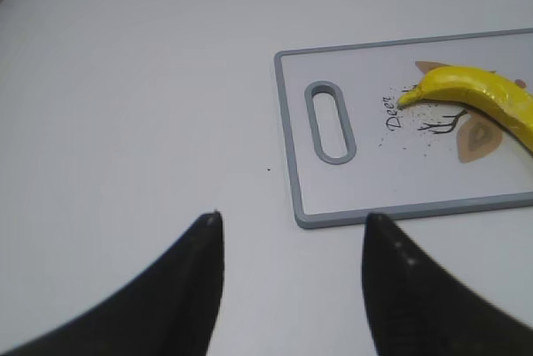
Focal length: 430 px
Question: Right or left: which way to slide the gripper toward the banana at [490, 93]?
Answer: Right.

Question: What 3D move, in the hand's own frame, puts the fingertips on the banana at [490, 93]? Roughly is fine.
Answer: 19cm right; 4cm down; 31cm forward.

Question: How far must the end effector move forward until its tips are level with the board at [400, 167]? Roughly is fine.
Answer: 26cm.

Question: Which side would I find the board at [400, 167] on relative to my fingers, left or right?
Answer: Right.

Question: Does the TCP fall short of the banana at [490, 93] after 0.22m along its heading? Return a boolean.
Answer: True

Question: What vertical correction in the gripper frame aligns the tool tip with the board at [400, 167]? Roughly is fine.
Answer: 10cm down.

